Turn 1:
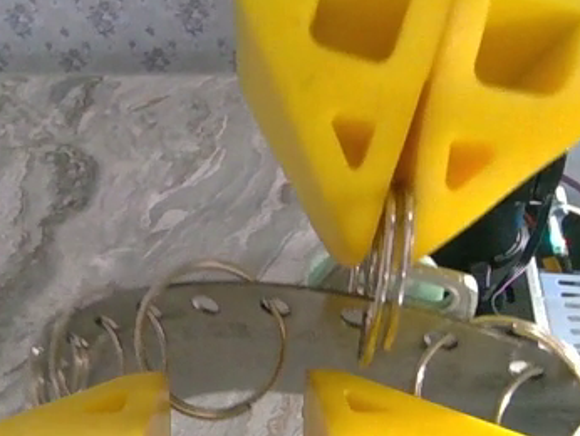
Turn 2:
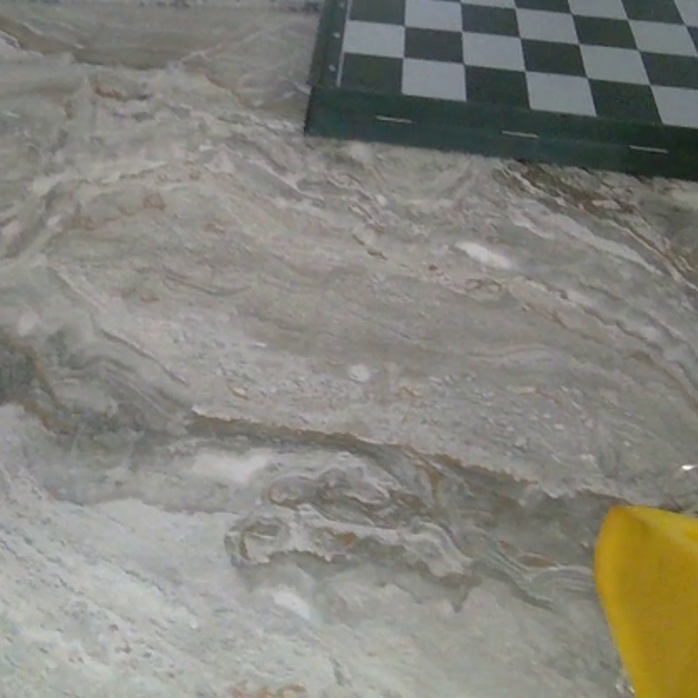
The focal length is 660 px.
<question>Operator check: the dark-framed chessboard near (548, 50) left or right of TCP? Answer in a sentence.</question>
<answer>That's right.</answer>
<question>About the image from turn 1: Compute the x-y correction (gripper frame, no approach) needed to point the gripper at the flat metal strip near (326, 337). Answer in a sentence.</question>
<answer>It needs 15 mm right and 0 mm up.</answer>
